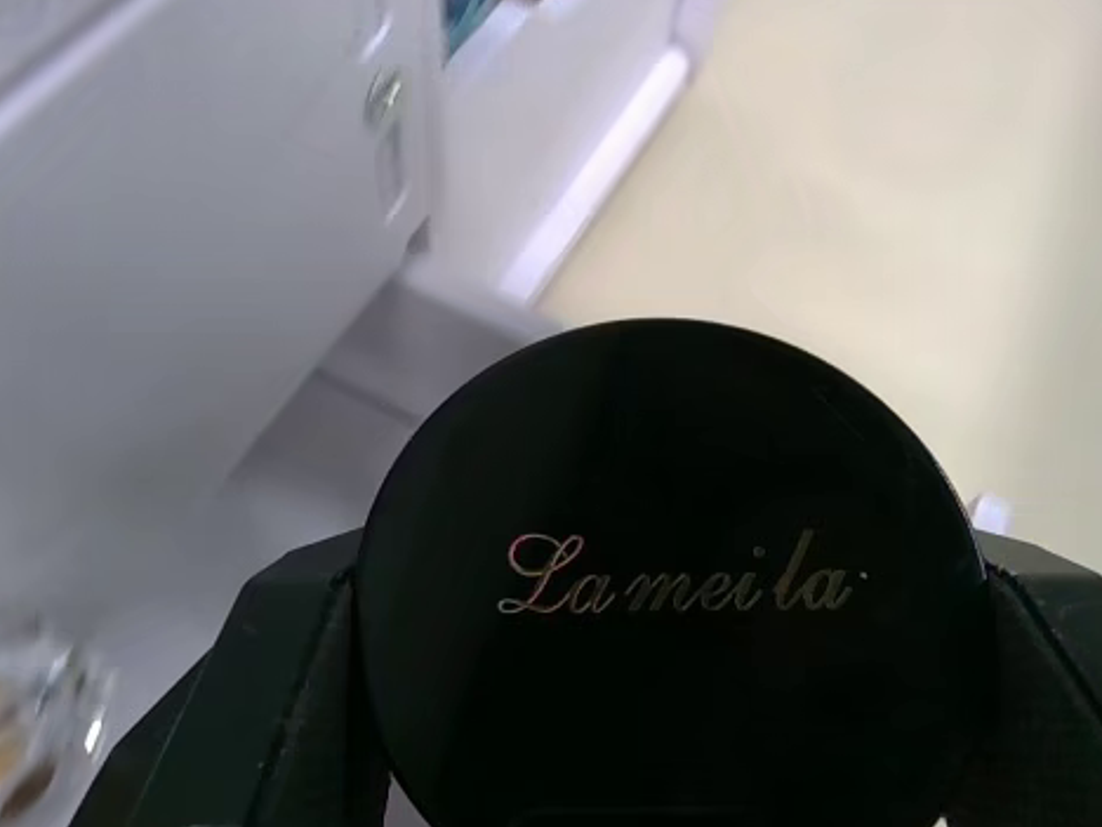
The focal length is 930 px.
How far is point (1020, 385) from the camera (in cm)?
21.6
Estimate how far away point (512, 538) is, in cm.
7.5
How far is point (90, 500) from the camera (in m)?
0.088
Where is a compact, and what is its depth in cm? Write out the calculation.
Location: (674, 618)
Opposite edges: (362, 654), (987, 606)
Size in pixels = sqrt((987 - 362)^2 + (654 - 606)^2) = 627 px
Real size: about 5.1 cm
Depth = focal length * real size / size in pixels = 930 * 5.1 / 627 = 7.6 cm
